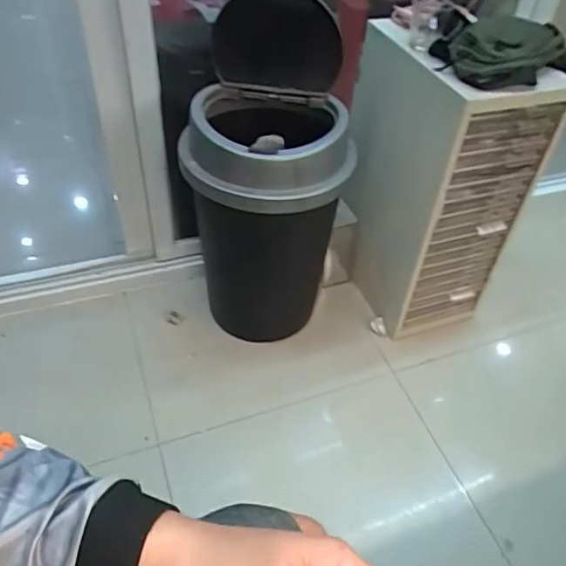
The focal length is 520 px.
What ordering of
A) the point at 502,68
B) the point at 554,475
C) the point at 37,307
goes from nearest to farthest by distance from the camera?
1. the point at 502,68
2. the point at 554,475
3. the point at 37,307

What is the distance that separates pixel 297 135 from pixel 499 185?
48.8cm

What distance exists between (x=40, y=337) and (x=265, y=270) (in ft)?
2.044

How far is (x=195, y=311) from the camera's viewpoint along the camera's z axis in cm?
142.9

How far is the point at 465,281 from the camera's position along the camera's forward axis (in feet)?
4.562

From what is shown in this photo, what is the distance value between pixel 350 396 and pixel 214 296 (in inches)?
16.55

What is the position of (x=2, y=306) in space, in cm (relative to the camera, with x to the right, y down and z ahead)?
(-72.2, 5.9, 137.9)

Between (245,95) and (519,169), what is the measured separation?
0.634 metres

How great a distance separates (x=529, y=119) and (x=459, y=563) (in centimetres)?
90.7

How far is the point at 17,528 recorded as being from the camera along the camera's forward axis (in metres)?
0.324

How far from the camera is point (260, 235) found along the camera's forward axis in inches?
43.26

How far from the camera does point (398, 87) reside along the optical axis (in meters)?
1.253

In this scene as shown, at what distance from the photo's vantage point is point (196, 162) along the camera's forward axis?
1.036m

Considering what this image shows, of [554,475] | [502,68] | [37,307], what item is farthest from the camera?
[37,307]

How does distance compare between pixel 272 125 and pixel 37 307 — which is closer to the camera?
pixel 272 125

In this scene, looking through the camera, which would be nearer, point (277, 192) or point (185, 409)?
point (277, 192)

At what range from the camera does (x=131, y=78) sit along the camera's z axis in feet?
3.256

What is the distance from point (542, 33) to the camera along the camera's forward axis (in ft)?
3.570

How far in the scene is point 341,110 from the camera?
1.154m

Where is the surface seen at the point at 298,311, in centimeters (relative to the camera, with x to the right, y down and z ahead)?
(4.0, 7.3, 135.1)

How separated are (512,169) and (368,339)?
583mm

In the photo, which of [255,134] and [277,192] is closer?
[277,192]

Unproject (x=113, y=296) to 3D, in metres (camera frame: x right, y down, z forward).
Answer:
(-0.468, 0.037, 1.465)
